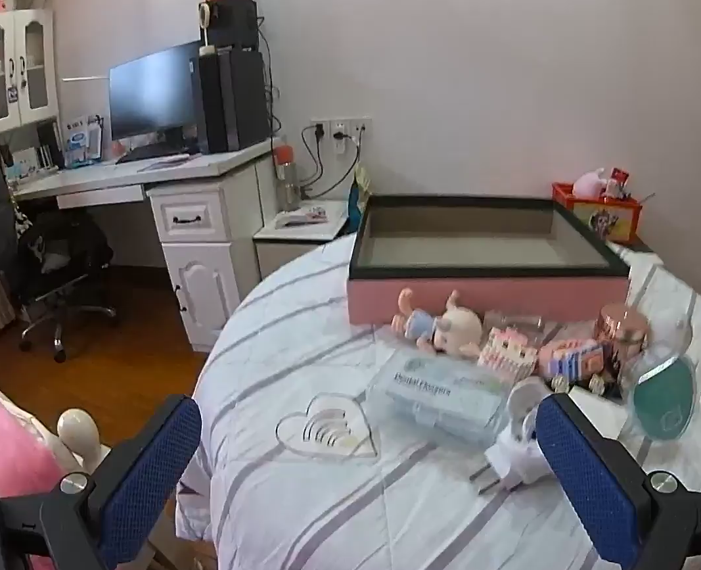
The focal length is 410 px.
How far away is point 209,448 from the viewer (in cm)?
27.4

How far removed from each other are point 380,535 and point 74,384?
1639 mm

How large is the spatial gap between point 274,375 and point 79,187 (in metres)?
1.472

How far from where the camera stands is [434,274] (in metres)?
0.357

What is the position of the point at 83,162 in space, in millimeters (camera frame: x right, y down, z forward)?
(-1482, -666, 1813)

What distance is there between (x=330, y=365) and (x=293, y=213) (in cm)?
128.8

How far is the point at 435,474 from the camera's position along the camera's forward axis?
22.4cm

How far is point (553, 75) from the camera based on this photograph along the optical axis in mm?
1258

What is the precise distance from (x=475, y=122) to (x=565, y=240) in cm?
110.3

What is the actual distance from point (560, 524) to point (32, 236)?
1.863m

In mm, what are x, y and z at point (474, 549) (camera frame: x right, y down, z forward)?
(65, 141, 175)

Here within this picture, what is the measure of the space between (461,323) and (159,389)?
4.376ft

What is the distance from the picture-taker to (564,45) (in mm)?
1190

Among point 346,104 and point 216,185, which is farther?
point 346,104

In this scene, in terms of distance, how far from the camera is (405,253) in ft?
1.691

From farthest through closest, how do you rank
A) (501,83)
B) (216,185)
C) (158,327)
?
(158,327), (501,83), (216,185)

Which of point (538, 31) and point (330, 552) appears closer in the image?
point (330, 552)

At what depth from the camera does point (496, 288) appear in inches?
13.95

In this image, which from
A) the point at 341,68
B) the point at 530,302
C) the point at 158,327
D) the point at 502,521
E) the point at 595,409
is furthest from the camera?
the point at 158,327

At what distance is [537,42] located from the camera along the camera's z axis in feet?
3.985

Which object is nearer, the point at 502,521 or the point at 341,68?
the point at 502,521

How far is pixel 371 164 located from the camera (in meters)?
1.589

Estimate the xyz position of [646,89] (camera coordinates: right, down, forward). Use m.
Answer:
(1.188, -0.787, 1.164)
